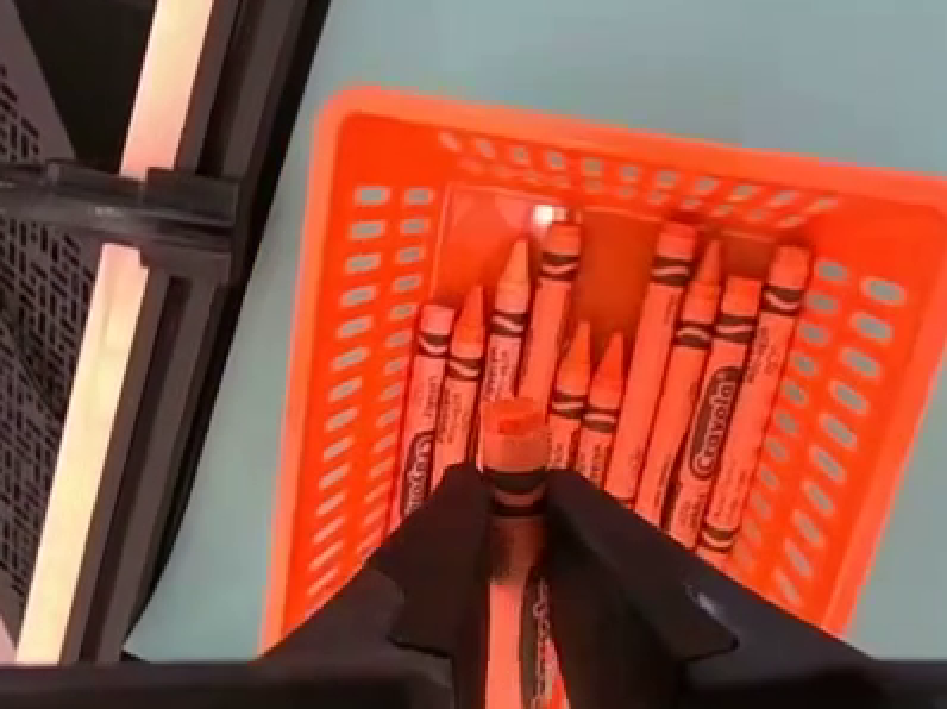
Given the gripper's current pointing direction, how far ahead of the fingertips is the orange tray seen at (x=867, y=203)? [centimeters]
3.3
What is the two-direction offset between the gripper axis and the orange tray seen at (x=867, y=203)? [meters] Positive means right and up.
(+0.060, +0.038)
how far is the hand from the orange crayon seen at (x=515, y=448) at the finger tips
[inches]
0.6
